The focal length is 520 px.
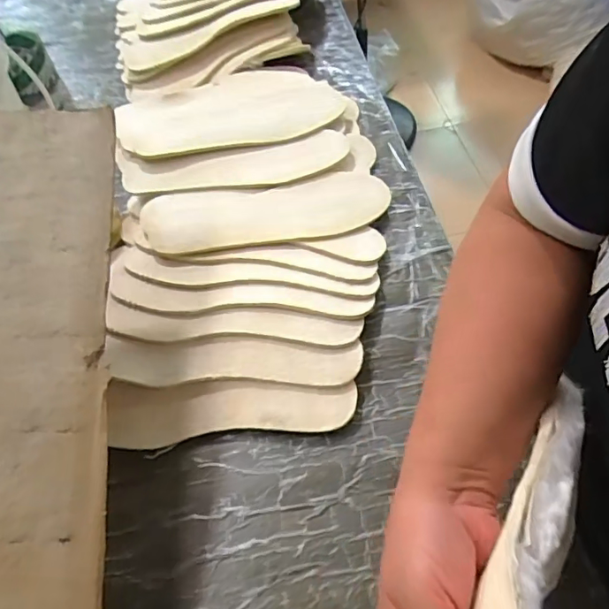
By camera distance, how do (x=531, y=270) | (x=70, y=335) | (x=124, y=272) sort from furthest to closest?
1. (x=124, y=272)
2. (x=70, y=335)
3. (x=531, y=270)

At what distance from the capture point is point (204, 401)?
487mm

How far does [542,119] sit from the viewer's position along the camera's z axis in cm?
32.0

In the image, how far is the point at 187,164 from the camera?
24.34 inches

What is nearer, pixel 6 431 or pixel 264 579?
pixel 6 431

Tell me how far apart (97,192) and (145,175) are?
0.199 m

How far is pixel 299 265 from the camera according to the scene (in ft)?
1.816

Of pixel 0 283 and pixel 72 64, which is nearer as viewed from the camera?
pixel 0 283

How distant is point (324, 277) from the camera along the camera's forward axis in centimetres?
52.8

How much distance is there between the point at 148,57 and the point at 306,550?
696 millimetres

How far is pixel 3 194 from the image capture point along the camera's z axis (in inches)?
16.50

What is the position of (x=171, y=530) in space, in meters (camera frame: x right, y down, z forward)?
(-0.112, 0.190, 0.441)

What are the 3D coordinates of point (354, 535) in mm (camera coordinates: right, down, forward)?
(41, 187, 426)

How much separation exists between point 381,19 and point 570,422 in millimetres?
2111

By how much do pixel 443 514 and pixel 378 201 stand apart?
40.9 cm

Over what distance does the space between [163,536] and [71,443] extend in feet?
0.446

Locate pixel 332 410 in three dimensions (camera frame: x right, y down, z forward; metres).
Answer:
(0.025, 0.095, 0.470)

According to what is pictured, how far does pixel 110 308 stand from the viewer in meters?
0.531

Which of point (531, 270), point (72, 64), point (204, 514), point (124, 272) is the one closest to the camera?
point (531, 270)

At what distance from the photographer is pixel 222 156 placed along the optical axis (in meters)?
0.625

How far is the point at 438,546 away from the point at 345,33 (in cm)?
80.3

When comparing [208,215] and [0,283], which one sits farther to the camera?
[208,215]

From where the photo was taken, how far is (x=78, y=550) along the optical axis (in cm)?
33.4
